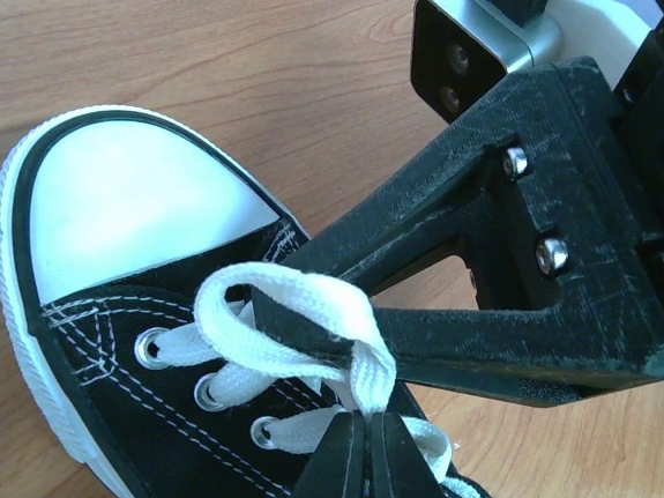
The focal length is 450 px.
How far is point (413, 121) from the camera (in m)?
0.260
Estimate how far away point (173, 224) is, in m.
0.117
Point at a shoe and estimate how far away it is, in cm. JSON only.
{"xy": [124, 208], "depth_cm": 11.2}
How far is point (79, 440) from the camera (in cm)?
10.3
